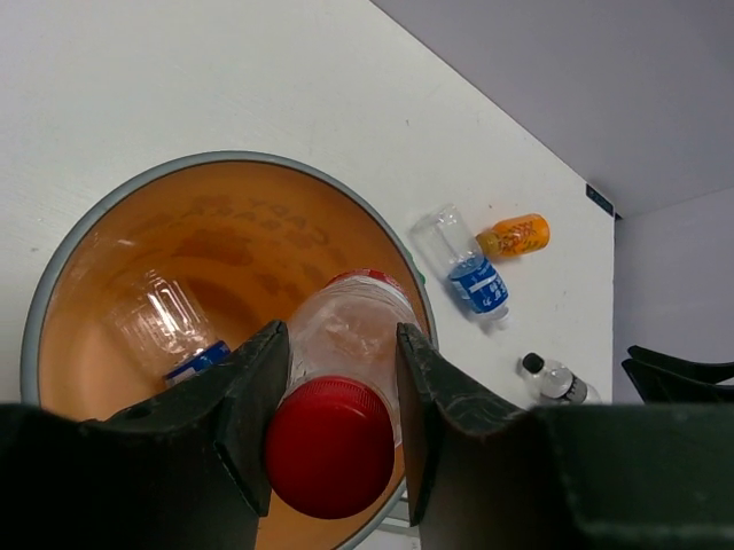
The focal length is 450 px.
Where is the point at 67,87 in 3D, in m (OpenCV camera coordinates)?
(-0.297, -0.195, 0.453)

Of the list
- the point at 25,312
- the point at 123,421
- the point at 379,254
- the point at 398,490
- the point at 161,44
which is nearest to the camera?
the point at 123,421

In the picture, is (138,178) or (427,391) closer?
(427,391)

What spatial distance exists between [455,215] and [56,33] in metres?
0.539

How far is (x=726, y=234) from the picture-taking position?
869mm

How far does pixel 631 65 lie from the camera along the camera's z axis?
0.716 meters

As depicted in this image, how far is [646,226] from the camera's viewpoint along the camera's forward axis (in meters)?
1.013

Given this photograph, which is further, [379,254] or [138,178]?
[379,254]

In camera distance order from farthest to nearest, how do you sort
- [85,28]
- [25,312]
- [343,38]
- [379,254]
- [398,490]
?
[343,38] > [85,28] > [25,312] > [379,254] > [398,490]

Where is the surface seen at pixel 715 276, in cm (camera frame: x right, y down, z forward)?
(68.4, -0.5, 85.4)

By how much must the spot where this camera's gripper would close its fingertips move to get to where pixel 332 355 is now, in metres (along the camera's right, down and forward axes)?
(-0.003, 0.009, 0.001)

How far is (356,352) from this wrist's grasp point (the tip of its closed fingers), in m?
0.010

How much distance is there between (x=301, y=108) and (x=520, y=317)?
0.487m

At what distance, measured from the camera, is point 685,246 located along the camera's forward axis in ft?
3.032

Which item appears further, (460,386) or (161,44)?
(161,44)

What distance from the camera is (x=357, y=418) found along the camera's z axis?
0.104 m

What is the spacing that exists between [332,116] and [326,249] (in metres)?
0.346

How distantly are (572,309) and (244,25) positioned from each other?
28.81 inches

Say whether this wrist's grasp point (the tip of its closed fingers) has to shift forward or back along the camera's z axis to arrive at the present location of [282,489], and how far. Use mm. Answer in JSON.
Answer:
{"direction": "back", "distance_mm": 45}

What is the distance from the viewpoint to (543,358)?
30.55 inches

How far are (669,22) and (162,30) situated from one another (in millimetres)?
695

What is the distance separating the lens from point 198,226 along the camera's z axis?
34.2 centimetres

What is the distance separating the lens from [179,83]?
1.701ft

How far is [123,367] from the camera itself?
1.389 feet

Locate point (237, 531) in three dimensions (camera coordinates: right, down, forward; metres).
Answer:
(-0.023, 0.049, 0.086)

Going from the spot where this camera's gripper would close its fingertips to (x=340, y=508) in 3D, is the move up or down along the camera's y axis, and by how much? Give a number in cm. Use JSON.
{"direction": "down", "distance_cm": 3.6}

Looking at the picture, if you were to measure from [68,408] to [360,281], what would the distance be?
33.1 cm
